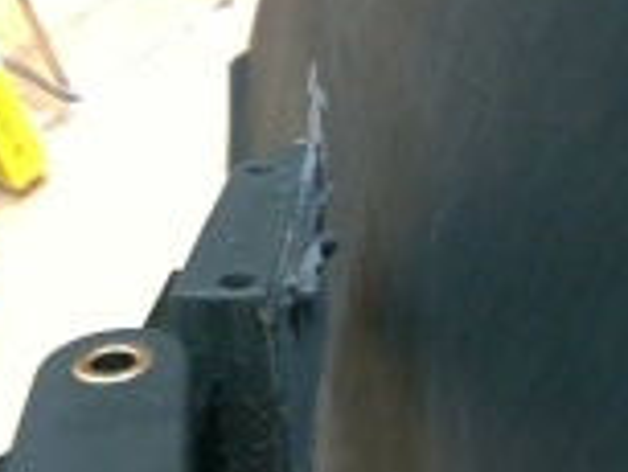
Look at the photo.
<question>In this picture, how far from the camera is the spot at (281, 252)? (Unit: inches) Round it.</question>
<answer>I'd estimate 4 in.</answer>
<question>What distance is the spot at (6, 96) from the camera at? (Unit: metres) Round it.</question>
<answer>About 0.27 m from the camera.</answer>
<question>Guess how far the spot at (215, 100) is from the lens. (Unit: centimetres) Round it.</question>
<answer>Depth: 31 cm.</answer>
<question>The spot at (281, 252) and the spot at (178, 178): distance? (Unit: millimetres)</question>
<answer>Roughly 196 mm in a straight line.</answer>
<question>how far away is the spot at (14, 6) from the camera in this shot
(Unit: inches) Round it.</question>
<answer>11 in, roughly.</answer>
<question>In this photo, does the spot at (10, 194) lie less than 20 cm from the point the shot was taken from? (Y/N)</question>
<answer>N.</answer>
